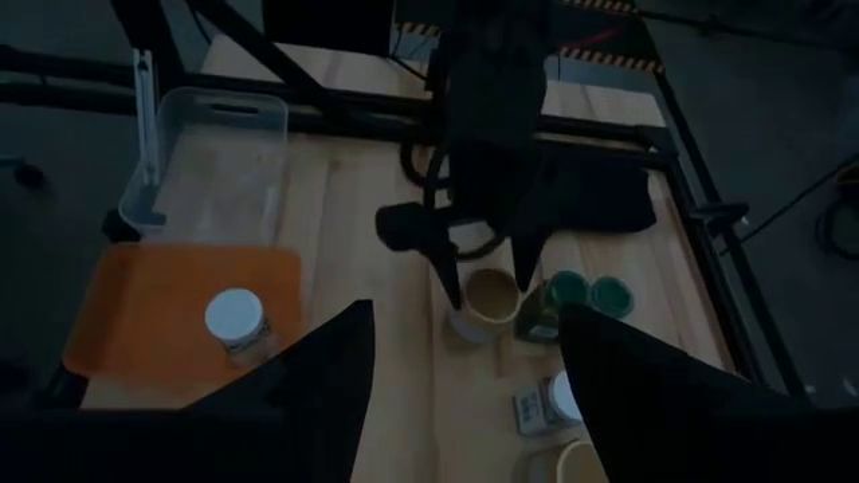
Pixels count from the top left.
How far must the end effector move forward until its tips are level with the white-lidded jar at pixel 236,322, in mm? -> 215 millimetres
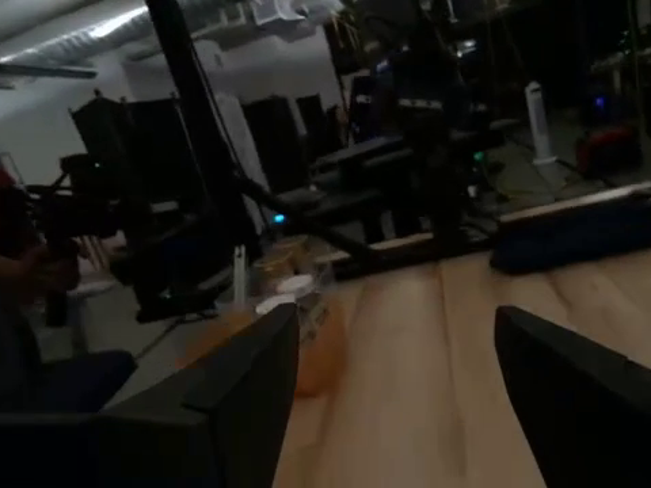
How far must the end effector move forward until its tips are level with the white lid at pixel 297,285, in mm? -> 366 millimetres
